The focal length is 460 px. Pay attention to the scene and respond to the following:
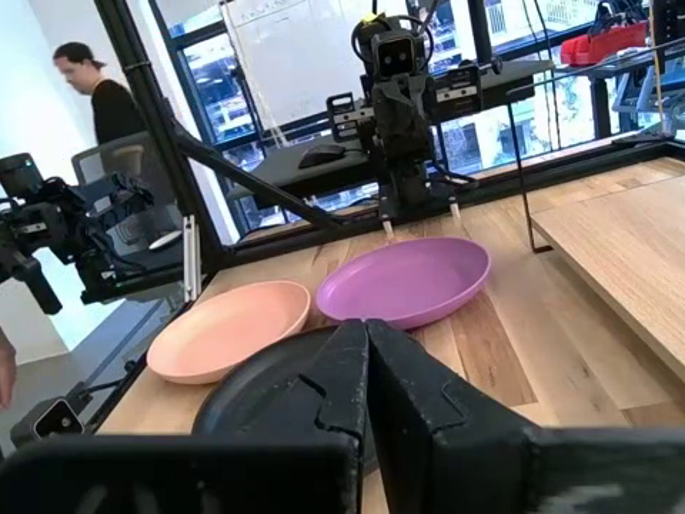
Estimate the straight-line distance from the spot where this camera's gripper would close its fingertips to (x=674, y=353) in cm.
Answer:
25.3

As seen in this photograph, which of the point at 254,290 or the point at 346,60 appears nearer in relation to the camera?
the point at 254,290

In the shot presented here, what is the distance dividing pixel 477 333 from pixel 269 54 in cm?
321.6

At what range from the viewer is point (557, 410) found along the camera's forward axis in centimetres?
31.7

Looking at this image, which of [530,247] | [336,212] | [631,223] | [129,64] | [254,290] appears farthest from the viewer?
[336,212]

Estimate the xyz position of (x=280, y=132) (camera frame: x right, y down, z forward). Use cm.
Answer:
(-46.2, -92.3, 341.4)

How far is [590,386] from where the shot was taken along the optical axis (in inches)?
12.95

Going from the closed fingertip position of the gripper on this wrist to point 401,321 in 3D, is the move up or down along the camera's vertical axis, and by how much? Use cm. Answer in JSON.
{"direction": "down", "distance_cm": 4.2}

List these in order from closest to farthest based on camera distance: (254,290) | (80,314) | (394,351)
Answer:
(394,351) → (254,290) → (80,314)

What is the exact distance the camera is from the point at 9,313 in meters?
2.735

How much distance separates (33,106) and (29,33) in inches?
18.36

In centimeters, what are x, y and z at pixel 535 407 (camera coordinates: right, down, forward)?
(13.4, 10.5, 32.5)

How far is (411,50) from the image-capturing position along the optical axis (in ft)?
1.811

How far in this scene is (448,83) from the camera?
558mm

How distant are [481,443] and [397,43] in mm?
569

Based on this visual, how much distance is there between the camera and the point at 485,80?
3.326 feet

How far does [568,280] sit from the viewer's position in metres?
0.461

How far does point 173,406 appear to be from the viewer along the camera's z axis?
45.1cm

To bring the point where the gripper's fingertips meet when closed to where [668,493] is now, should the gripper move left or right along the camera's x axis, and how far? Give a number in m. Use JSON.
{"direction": "right", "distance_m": 0.019}

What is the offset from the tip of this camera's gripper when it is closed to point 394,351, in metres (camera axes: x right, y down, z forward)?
(0.003, -0.002, -0.025)

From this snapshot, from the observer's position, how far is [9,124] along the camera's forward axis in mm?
2540

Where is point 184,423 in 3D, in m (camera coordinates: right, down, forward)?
(-0.145, 0.153, 0.418)

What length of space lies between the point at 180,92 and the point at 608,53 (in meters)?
2.866

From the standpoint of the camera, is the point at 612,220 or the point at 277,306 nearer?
the point at 612,220

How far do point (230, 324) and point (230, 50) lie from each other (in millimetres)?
3355

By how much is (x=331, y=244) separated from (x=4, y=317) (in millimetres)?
2882
